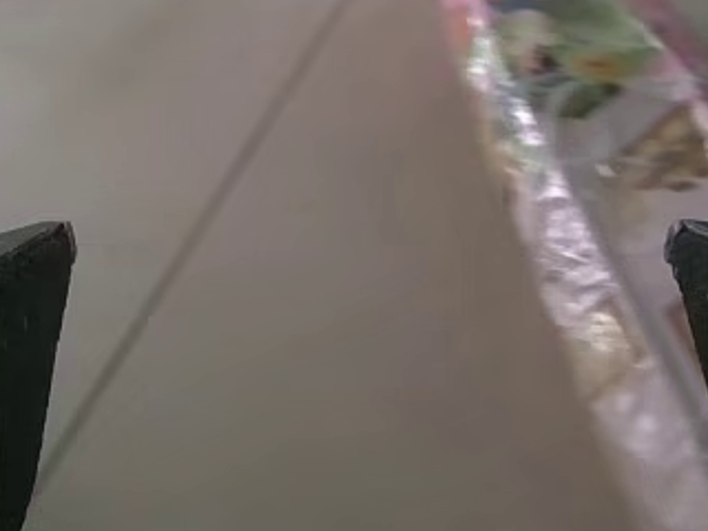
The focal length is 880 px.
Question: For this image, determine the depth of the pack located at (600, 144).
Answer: 237mm

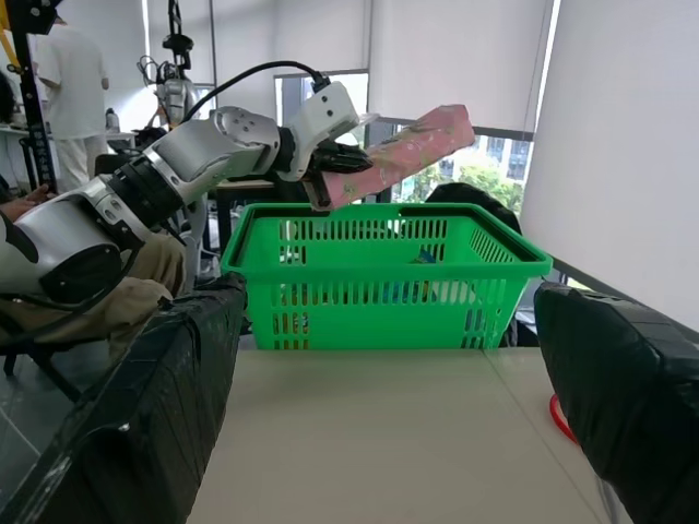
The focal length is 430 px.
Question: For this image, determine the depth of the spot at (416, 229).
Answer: 753mm

